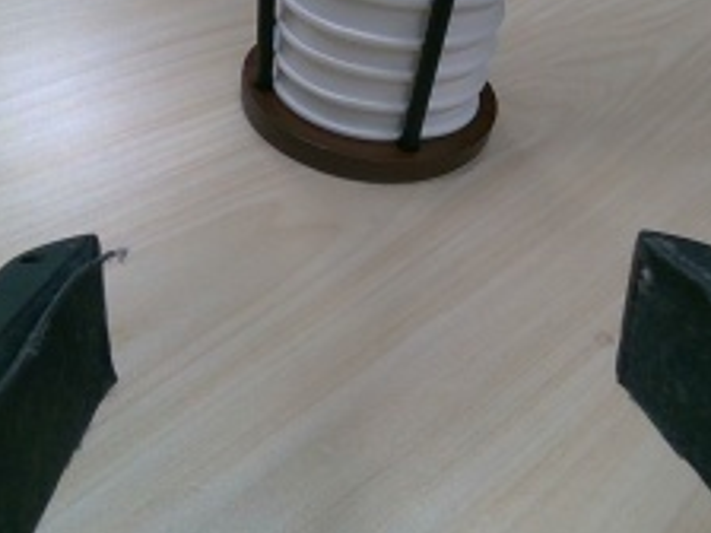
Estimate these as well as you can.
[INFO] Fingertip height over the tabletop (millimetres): 82
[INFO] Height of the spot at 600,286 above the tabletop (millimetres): 0
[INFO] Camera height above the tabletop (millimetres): 164
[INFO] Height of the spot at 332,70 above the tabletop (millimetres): 37
